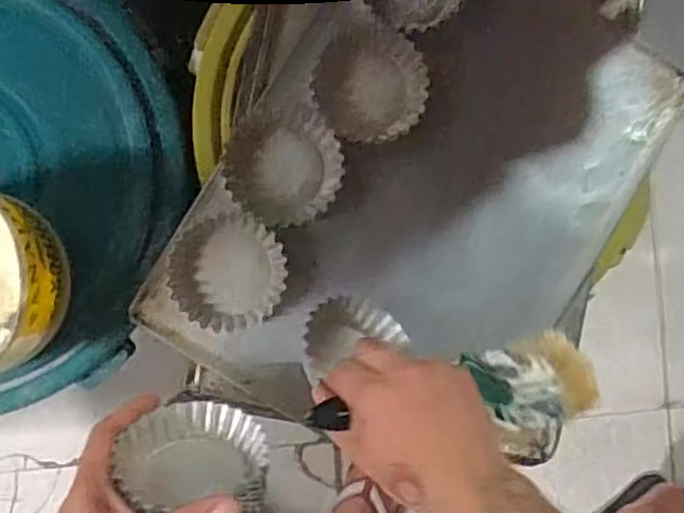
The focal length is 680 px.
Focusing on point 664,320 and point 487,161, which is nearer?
point 487,161

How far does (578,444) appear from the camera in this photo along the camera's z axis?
1217 mm

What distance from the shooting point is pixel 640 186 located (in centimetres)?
62.0

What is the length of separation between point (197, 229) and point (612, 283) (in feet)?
2.942

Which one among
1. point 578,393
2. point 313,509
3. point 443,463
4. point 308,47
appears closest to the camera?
point 443,463

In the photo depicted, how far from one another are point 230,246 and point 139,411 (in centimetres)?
16.7

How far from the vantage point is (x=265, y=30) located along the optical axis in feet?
1.930

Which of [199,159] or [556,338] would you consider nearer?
[556,338]

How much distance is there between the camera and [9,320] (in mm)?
474

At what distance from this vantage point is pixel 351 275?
1.983 feet

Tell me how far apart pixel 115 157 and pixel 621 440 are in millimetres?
1012

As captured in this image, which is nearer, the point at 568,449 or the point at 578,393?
the point at 578,393

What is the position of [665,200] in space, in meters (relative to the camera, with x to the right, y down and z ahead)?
(0.564, -0.097, 1.183)

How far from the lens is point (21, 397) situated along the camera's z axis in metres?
0.609

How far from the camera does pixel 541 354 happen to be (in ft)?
1.677

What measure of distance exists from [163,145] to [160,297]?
0.143 metres

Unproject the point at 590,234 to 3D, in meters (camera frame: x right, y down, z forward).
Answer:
(0.221, -0.019, 0.605)

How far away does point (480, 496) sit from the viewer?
0.390 meters

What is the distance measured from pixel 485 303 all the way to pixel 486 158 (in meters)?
0.131

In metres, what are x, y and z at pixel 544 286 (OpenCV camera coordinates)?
(0.182, 0.027, 0.610)

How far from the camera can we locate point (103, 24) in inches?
24.03

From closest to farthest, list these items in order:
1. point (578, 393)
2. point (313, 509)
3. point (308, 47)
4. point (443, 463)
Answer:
point (443, 463) < point (578, 393) < point (308, 47) < point (313, 509)

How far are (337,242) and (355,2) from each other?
20.5 cm
